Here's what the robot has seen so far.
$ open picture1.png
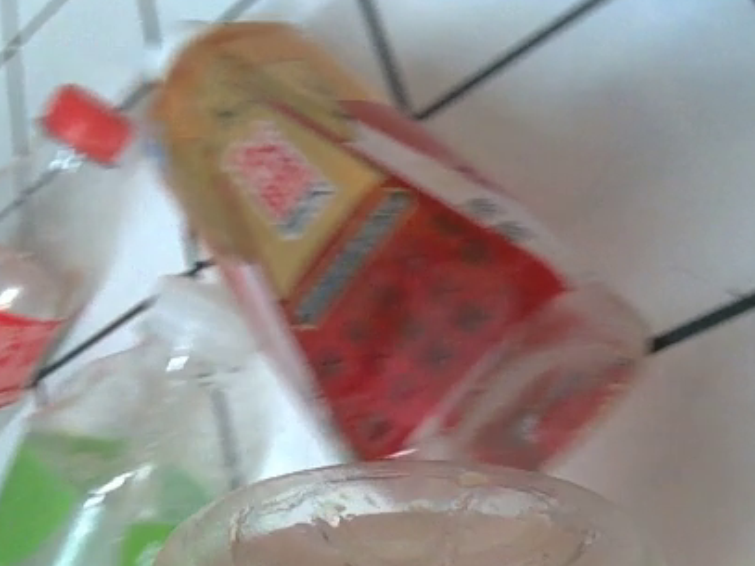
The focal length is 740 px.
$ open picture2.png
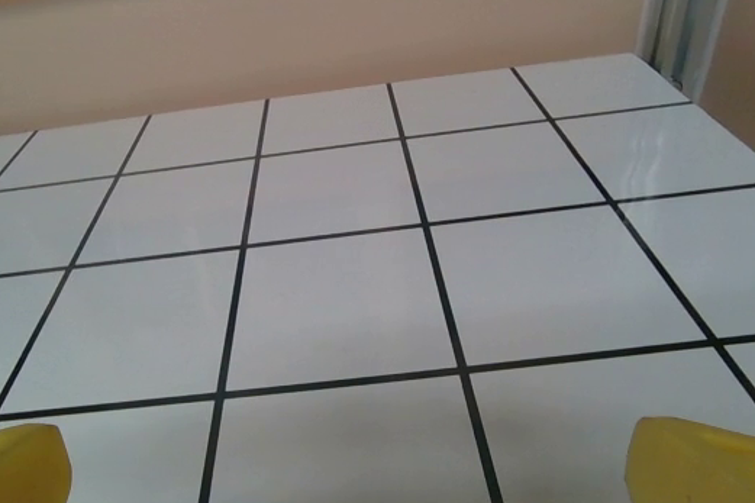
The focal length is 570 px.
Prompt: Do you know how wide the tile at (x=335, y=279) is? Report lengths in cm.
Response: 9.4 cm or so.

